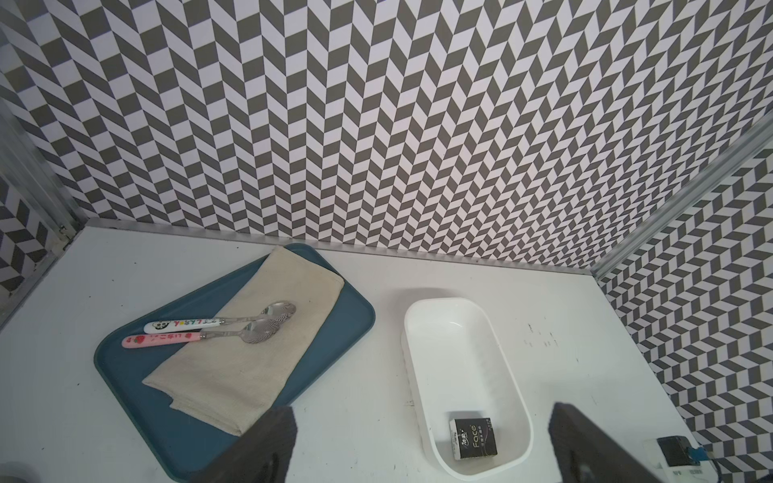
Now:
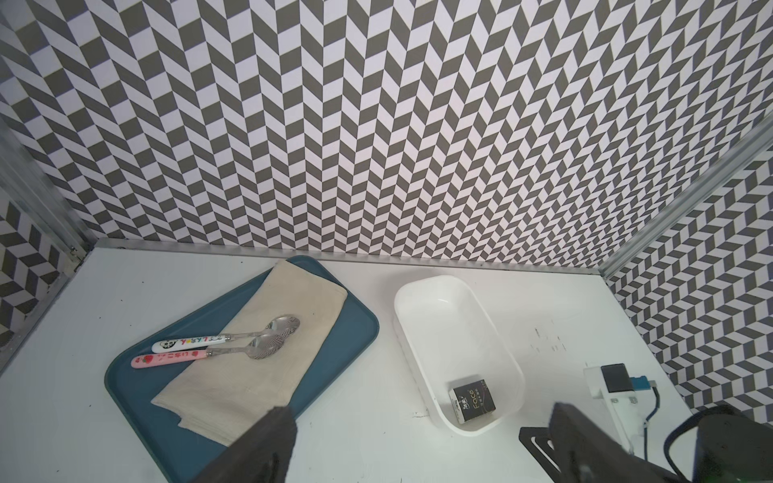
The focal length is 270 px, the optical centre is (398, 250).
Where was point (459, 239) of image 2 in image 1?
[456, 234]
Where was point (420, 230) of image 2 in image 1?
[418, 223]
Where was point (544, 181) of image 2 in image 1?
[541, 179]
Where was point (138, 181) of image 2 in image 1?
[133, 160]
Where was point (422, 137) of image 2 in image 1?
[423, 128]
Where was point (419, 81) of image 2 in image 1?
[423, 72]
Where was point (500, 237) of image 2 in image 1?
[496, 233]
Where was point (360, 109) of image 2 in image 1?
[363, 97]
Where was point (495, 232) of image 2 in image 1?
[491, 229]
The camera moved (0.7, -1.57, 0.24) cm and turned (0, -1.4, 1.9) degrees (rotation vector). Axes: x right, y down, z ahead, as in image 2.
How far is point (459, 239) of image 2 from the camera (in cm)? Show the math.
Same point in image 1: (456, 234)
Lens distortion: small
Without the rotation = (456, 234) rotated by (0, 1.4, -1.9) degrees = (462, 232)
Shift in y = 232 - 239 = -7 px, too small to triangulate
Depth ≈ 61.7 cm
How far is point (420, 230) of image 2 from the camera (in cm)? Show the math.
Same point in image 1: (418, 223)
Lens distortion: small
Without the rotation = (418, 223) rotated by (0, 1.4, -1.9) degrees = (424, 222)
Shift in y = 222 - 230 = -8 px, too small to triangulate
Depth ≈ 57.6 cm
